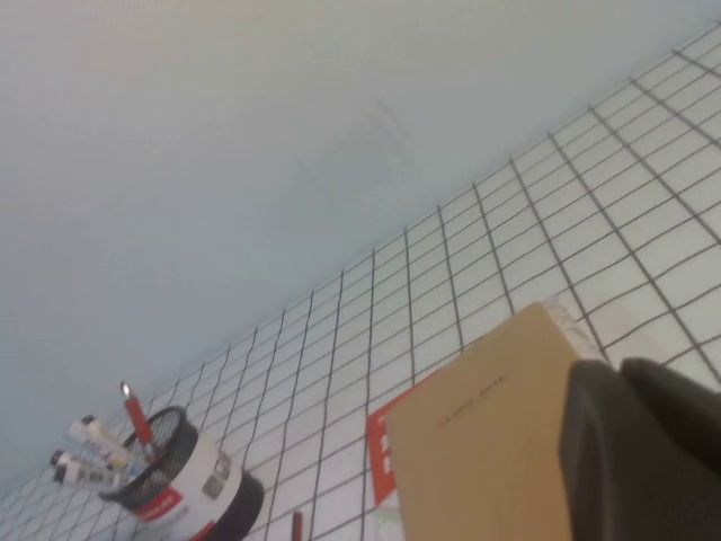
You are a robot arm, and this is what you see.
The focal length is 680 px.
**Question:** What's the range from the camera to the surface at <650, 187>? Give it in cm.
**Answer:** 53.4 centimeters

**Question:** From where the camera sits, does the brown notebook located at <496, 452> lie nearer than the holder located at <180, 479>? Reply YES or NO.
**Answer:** YES

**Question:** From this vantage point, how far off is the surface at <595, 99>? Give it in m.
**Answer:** 0.724 meters

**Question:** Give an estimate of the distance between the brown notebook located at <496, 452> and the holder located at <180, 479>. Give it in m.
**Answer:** 0.260 meters

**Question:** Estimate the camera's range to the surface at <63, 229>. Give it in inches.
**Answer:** 32.5 inches

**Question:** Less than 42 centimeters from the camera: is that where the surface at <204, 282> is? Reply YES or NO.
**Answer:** NO

